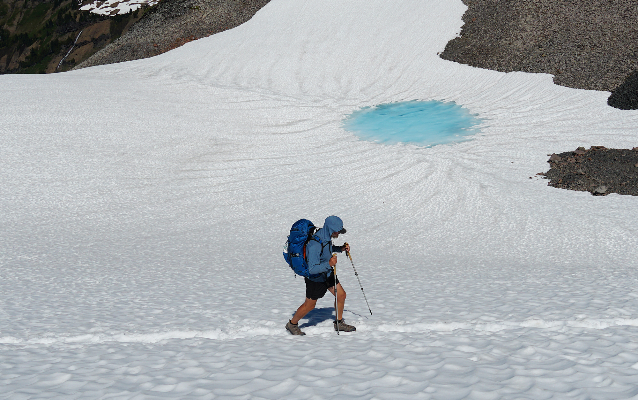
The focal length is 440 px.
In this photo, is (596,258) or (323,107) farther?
(323,107)

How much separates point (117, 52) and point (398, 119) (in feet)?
85.7

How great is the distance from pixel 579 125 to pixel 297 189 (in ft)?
46.7

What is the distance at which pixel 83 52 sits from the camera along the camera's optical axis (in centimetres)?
6103

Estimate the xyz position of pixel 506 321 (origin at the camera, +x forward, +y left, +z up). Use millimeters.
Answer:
(7152, -3038, -1969)

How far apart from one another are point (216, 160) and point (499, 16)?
80.8 feet

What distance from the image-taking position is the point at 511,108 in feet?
81.4

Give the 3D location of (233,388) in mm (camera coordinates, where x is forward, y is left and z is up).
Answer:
(4980, 969, -2126)

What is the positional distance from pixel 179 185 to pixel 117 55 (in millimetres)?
24164

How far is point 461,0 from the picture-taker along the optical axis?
36594 mm

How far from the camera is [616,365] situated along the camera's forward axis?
5402 millimetres

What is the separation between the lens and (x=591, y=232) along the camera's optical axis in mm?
13484

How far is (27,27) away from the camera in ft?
247

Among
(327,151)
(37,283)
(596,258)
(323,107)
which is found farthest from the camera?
(323,107)

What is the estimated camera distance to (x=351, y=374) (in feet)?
17.5

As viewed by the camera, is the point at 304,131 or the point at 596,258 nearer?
the point at 596,258

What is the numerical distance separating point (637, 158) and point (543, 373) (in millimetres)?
15605

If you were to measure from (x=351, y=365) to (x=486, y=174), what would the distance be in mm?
15029

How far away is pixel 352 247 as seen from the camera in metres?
13.8

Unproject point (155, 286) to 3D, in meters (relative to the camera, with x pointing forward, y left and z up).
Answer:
(9.84, 3.64, -1.91)

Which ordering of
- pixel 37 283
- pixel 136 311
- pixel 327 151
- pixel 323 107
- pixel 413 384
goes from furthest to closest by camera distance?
pixel 323 107 > pixel 327 151 > pixel 37 283 > pixel 136 311 > pixel 413 384

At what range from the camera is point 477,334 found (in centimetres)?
671

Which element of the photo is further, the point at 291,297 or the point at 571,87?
the point at 571,87
